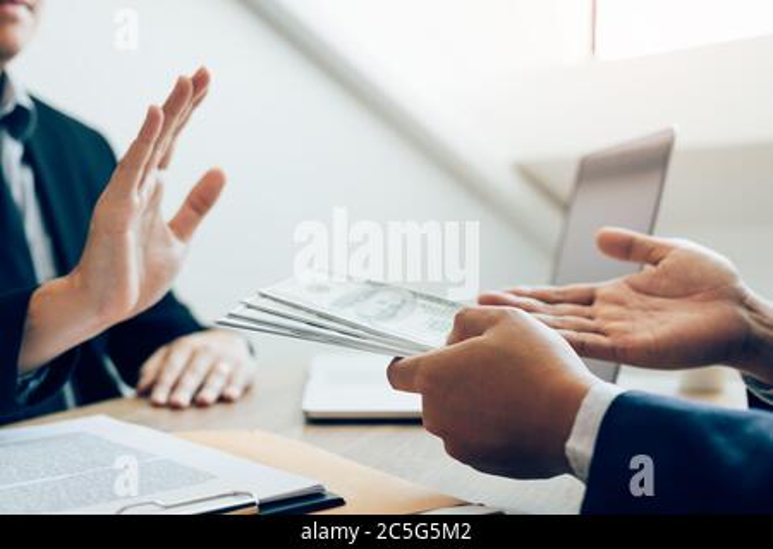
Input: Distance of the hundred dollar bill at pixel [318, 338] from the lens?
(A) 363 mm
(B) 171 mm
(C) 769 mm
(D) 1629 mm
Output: (C)
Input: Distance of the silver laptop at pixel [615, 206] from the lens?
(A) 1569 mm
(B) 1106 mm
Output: (B)
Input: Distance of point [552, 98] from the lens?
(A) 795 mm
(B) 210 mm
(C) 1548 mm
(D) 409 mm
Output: (C)
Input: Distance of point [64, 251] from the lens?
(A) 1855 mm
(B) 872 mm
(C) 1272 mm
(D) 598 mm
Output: (C)
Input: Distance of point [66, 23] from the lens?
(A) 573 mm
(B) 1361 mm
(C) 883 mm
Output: (B)
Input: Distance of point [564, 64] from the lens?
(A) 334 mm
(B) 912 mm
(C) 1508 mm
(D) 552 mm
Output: (C)
